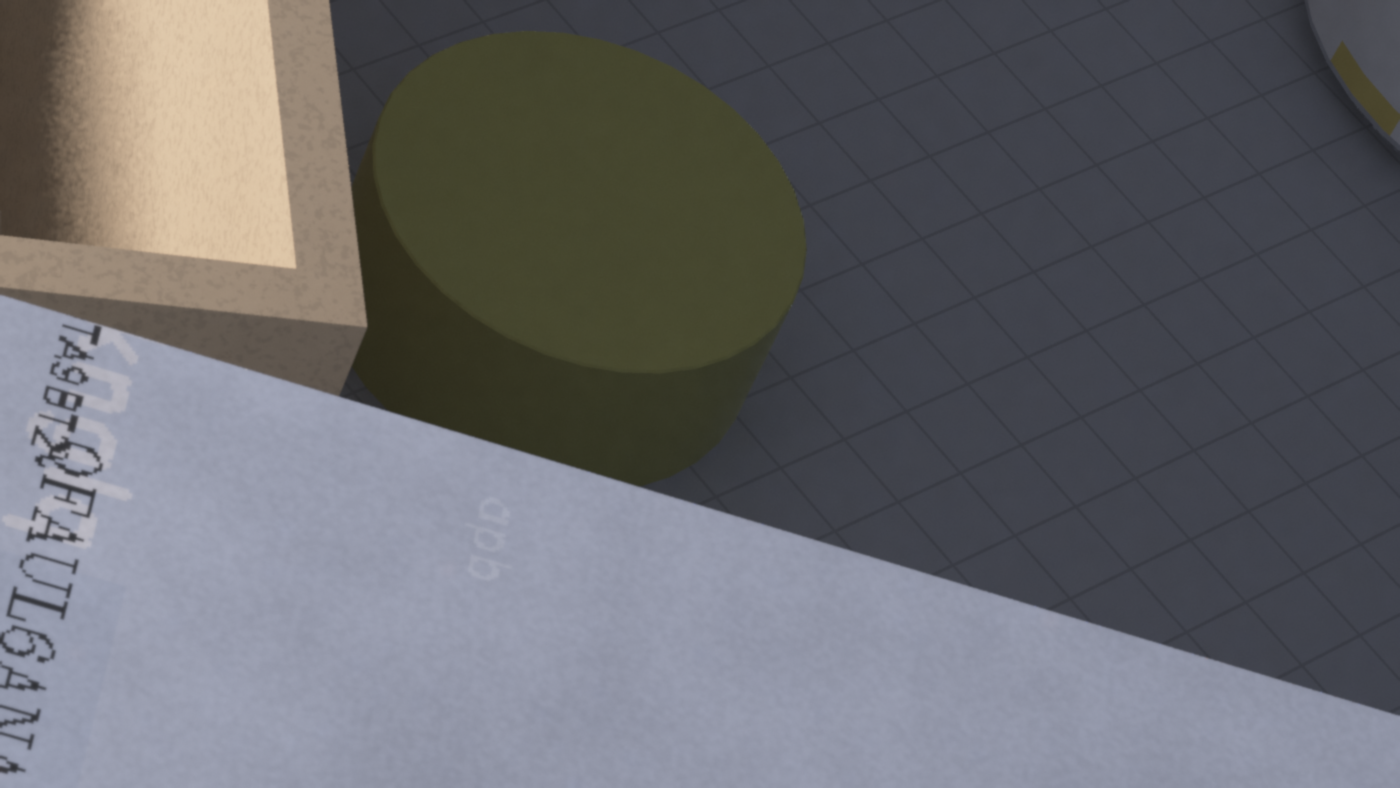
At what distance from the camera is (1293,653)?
73.1cm

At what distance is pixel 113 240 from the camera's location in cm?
63.7

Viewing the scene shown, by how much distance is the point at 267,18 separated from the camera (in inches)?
22.66

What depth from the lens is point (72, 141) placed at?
666 mm

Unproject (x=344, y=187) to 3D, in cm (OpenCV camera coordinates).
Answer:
(-3.7, -2.2, 56.2)

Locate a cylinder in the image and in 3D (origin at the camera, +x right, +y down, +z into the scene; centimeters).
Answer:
[571,253], at (-1.7, -1.8, 70.1)

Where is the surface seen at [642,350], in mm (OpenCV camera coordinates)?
(-7, -6, 694)

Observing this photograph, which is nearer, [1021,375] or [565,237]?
[565,237]

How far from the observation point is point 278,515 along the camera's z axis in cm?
48.2

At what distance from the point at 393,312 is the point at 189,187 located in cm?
9.9

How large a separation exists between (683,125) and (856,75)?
0.06 meters

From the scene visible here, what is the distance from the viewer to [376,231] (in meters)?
0.70

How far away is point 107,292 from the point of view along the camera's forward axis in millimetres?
542

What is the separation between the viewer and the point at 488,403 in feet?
2.29

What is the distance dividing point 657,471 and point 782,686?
0.741ft

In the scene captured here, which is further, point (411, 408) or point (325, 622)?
point (411, 408)

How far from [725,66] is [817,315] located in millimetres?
46

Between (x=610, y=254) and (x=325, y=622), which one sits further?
(x=610, y=254)
